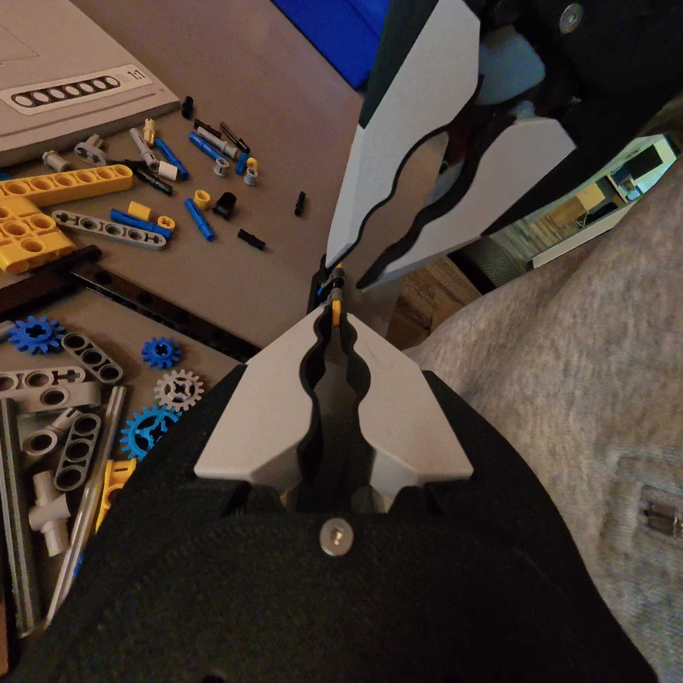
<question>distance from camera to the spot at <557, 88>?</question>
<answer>It's about 9.4 centimeters away.</answer>
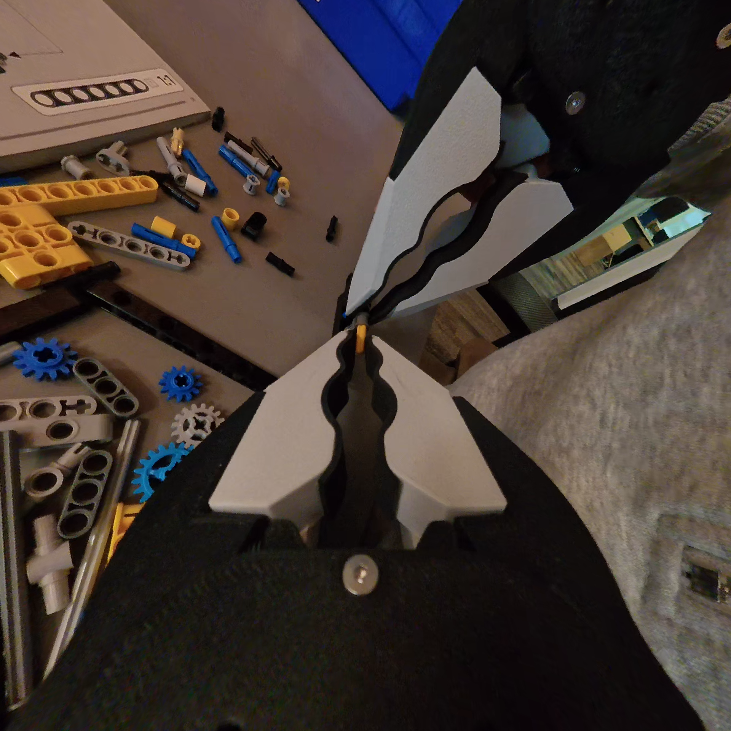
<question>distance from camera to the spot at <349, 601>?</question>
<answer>It's about 4.7 centimeters away.</answer>
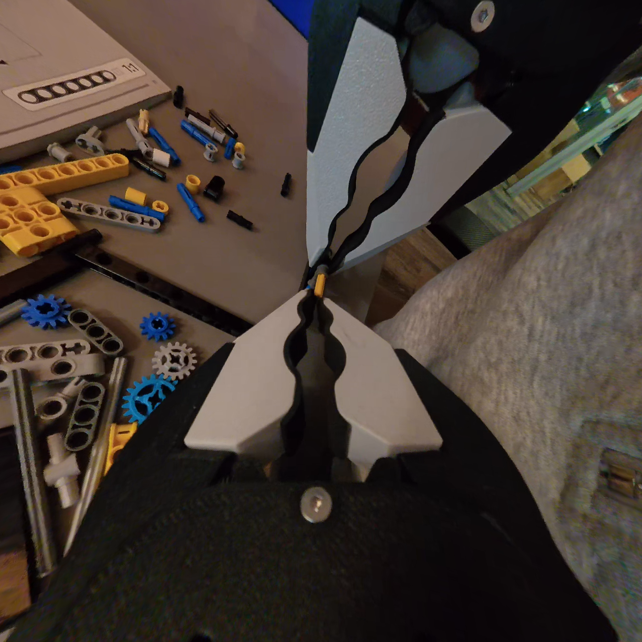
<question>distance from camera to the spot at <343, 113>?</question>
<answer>It's about 10.0 centimeters away.</answer>
